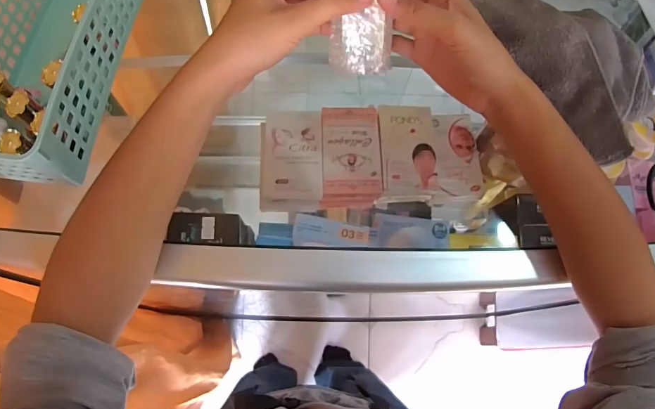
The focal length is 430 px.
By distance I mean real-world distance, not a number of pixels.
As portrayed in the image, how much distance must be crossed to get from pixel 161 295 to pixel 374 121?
0.760m

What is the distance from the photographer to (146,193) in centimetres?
24.4

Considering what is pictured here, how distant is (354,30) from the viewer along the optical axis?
0.275m

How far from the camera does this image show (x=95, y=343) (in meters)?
0.232

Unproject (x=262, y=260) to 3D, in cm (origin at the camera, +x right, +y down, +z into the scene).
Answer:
(-9.5, 8.3, 62.7)

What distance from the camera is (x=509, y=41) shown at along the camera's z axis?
0.316 metres

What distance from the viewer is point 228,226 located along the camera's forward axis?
395 mm

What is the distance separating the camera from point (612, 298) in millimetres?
263

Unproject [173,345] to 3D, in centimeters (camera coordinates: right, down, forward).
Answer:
(-35.8, 33.9, 94.3)

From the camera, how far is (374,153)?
1.714ft

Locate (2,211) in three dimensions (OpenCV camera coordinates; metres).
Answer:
(-0.453, 0.014, 0.482)

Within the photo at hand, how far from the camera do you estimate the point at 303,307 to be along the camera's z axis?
127.1cm

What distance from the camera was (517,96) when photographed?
0.267 m
